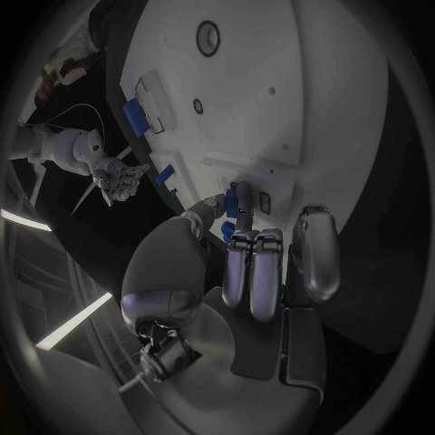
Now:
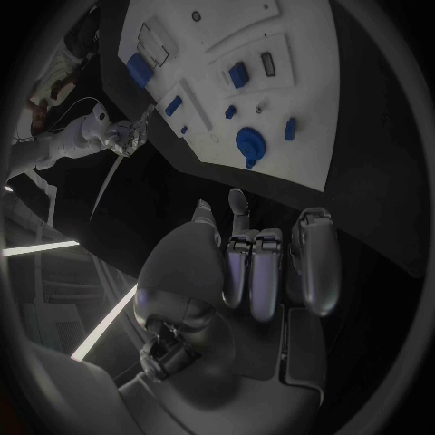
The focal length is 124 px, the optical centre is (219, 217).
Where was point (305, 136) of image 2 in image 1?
[286, 260]
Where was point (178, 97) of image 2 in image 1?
[171, 167]
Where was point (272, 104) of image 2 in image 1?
[261, 227]
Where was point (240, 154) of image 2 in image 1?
[224, 236]
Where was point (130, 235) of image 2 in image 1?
[109, 248]
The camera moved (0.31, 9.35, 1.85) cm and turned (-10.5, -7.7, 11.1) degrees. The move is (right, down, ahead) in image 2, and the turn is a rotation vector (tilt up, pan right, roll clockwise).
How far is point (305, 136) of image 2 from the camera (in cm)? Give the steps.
In image 1: (286, 260)
Lens distortion: too large to triangulate
Depth by eye ≈ 13.7 cm
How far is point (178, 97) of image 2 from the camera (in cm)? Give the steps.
In image 1: (171, 167)
Lens distortion: too large to triangulate
Depth by eye ≈ 19.3 cm
